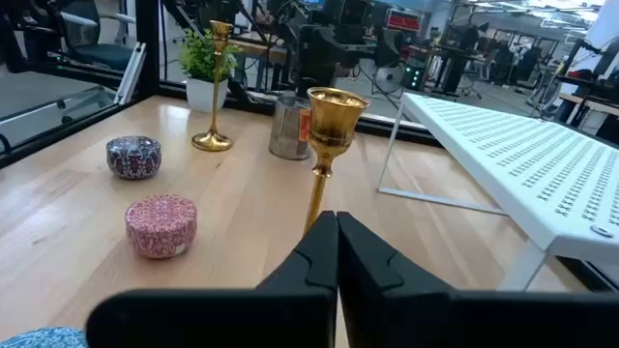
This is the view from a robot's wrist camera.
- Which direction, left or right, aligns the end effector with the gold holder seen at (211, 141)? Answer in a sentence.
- Relative to the end effector, the gold holder seen at (211, 141) falls on the left.
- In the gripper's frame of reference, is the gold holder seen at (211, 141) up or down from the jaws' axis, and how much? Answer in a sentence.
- The up/down move of the end effector in its own frame that lines it up with the gold holder seen at (211, 141) is 7.7 cm down.
